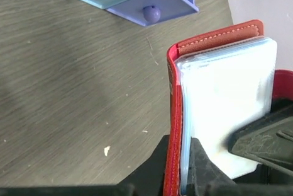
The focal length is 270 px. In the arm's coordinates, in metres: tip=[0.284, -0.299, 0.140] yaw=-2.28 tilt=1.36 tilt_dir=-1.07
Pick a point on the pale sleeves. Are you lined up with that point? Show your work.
Pale sleeves: at (219, 82)
Where the gripper would land if lowered vertically: (40, 155)
Offset right in the picture ≈ 0.005 m
Offset up in the picture ≈ 0.032 m
Picture right, in the arm's axes = (cos(yaw), sin(yaw)) = (cos(-2.28), sin(-2.28)) = (-0.651, -0.759)
Picture up, in the arm's axes = (-sin(yaw), cos(yaw)) = (0.759, -0.651)
Move = offset right × picture right + offset up × picture up = 0.005 × (-0.651, -0.759) + 0.032 × (0.759, -0.651) = (0.021, -0.025) m
New position = tip + move = (0.284, -0.299) + (0.021, -0.025) = (0.305, -0.324) m
Length of the move = √(0.021² + (-0.025)²) = 0.033 m
Lined up (within 0.02 m)? 0.033 ≥ 0.02, so no
